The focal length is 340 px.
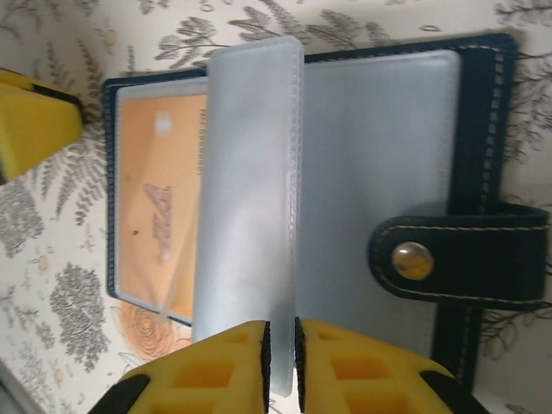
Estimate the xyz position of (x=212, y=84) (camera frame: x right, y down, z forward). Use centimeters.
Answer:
(-2.1, -4.0, 10.9)

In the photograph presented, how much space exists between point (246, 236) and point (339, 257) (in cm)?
3.3

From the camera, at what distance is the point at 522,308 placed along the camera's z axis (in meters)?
0.079

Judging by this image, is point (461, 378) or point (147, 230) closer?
point (461, 378)

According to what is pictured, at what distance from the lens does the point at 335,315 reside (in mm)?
113

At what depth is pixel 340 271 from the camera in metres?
0.112

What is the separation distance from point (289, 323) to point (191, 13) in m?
0.125

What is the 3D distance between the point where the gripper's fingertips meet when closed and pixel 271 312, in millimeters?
8

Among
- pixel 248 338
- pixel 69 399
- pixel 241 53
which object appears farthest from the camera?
pixel 69 399

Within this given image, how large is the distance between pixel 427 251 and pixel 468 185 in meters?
0.023

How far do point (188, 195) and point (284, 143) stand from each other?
54 millimetres

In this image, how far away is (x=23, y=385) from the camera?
0.779 ft

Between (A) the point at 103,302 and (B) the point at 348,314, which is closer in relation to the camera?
(B) the point at 348,314

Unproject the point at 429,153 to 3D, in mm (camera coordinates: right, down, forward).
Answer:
(43, -15, 95)

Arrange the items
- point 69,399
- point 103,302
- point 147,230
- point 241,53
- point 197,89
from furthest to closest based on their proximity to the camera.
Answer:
point 69,399
point 103,302
point 147,230
point 197,89
point 241,53

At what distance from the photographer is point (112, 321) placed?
0.586ft

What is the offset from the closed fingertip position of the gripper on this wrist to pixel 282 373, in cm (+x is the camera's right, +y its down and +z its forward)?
(0.0, 1.3, 0.5)

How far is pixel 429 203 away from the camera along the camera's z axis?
3.80 inches

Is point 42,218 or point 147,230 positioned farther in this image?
point 42,218

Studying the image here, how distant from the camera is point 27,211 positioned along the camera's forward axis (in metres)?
0.217

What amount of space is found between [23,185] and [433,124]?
0.798 ft

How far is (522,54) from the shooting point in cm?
8.4

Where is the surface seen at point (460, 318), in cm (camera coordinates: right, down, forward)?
(5.1, 3.1, 9.4)

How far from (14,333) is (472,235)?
0.297 metres

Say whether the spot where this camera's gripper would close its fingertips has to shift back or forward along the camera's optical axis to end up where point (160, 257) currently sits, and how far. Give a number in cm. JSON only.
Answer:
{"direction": "forward", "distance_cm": 5.5}

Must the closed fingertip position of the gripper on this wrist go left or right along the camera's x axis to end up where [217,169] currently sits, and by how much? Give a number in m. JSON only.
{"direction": "left", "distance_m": 0.020}

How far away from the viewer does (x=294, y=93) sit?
0.094m
